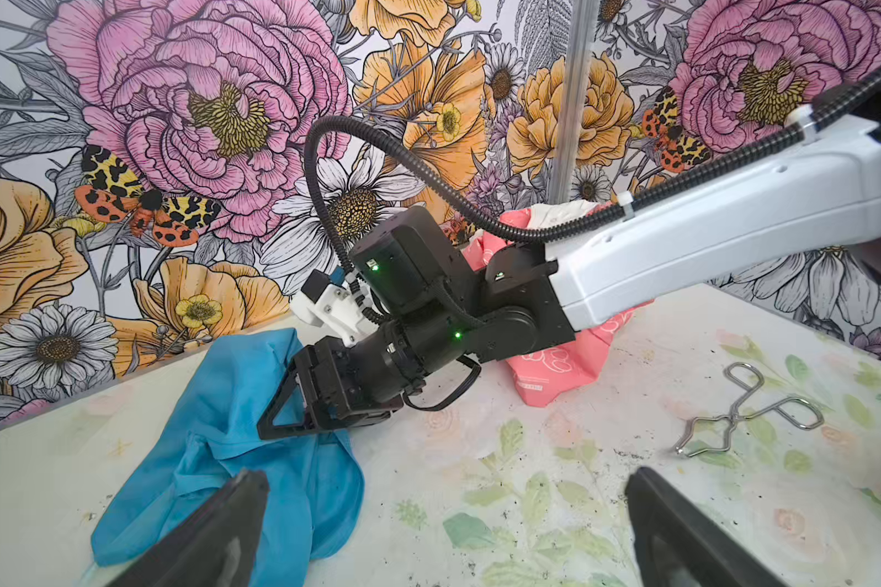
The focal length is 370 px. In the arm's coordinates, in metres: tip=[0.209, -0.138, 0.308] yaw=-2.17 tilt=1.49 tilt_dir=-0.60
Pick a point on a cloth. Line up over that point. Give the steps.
Cloth: pixel (229, 420)
Going straight down, the gripper lands: below the picture
Error right in the picture: about -0.195 m
Error up in the picture: about 0.170 m
Picture right, in the arm's axes = (cos(yaw), sin(yaw)) = (cos(-2.17), sin(-2.17)) = (-0.564, -0.826)
Picture up, in the arm's axes = (-sin(yaw), cos(yaw)) = (0.826, -0.564)
Move = error right * picture right + error up * picture up = -0.195 * (-0.564, -0.826) + 0.170 * (0.826, -0.564) = (0.250, 0.065) m
Target = tip + move = (0.209, -0.138) + (0.250, 0.065) = (0.459, -0.073) m
Length of the move = sqrt(0.250^2 + 0.065^2) = 0.258 m
Lined up before the move (within 0.02 m)? 0.258 >= 0.02, so no
